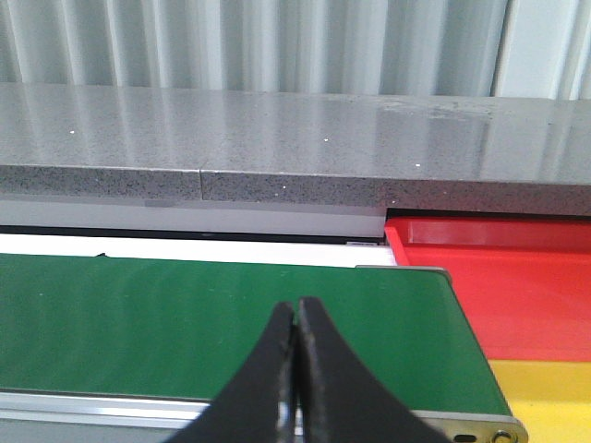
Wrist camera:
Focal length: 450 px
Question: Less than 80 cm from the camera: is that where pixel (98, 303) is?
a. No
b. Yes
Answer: b. Yes

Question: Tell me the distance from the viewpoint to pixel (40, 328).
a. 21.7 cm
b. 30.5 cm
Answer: b. 30.5 cm

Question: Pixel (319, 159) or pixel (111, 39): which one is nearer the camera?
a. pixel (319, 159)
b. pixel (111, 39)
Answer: a. pixel (319, 159)

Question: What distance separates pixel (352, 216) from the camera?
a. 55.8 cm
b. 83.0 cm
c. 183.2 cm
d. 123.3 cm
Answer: a. 55.8 cm

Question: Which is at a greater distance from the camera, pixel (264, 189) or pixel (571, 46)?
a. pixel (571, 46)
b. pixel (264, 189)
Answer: a. pixel (571, 46)

